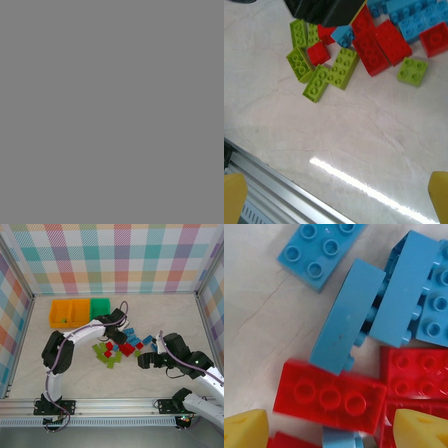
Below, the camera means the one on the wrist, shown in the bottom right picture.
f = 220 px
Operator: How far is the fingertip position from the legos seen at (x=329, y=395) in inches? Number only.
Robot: 1.6
